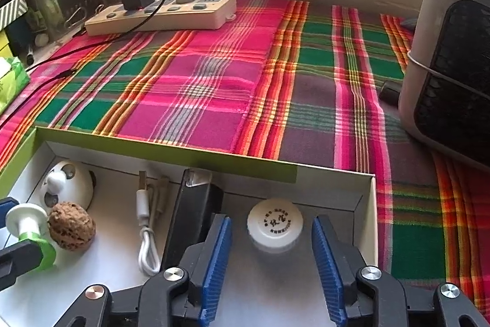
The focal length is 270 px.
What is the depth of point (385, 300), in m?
0.064
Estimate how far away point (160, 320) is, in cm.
5.7
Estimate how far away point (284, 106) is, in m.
0.208
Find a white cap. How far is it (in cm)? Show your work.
Location: (274, 223)
Endpoints: (246, 225), (303, 225)
Span in pixels = 303 - 246 = 57 px
True span: about 2.6 cm
Distance = focal length * true span / span in pixels = 270 * 2.6 / 57 = 12.3 cm
